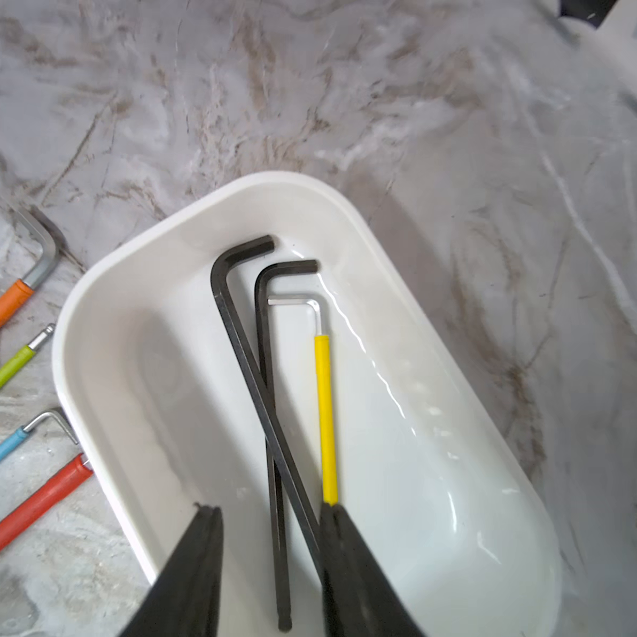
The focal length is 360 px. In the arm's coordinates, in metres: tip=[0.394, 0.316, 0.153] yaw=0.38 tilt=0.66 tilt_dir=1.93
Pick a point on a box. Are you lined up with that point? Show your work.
Box: at (77, 333)
Spot straight below the gripper: (270, 454)
Offset right in the picture ≈ -0.094 m
Offset up in the picture ≈ 0.058 m
Picture right, in the arm's axes = (cos(yaw), sin(yaw)) = (cos(0.38), sin(0.38)) = (0.929, 0.371)
Picture up, in the arm's axes = (-sin(yaw), cos(yaw)) = (-0.371, 0.929)
Move = offset right × picture right + offset up × picture up = -0.094 × (0.929, 0.371) + 0.058 × (-0.371, 0.929) = (-0.109, 0.019) m
New position = tip + move = (0.394, 0.316) + (-0.109, 0.019) = (0.285, 0.335) m
Distance to move = √((-0.109)² + 0.019²) = 0.111 m
Lined up (within 0.02 m)? 0.111 ≥ 0.02, so no
